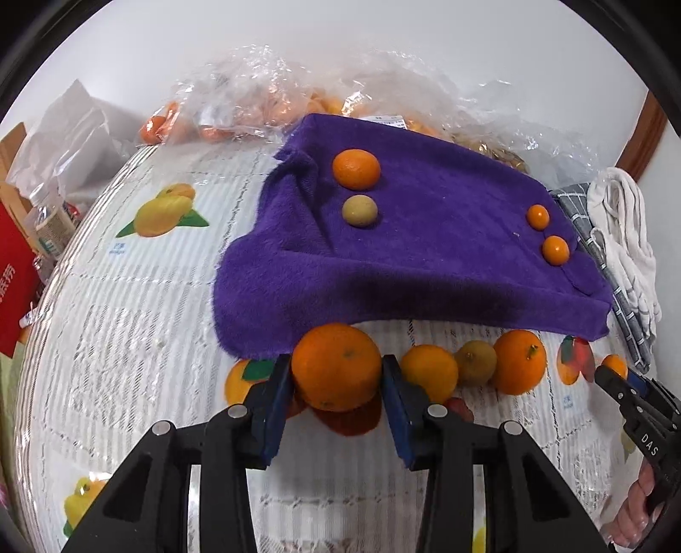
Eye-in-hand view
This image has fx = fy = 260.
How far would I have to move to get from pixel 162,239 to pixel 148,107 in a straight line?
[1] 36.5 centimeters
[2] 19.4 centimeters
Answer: 1
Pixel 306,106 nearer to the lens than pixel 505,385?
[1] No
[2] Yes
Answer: 1
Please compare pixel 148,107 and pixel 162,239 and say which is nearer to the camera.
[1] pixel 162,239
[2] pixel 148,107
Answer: 1
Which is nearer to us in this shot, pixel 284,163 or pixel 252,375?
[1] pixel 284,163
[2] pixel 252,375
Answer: 2
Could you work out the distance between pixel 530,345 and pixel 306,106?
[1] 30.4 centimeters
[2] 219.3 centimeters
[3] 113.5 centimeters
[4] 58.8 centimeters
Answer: 1
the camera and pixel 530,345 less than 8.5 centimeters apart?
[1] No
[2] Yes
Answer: 1
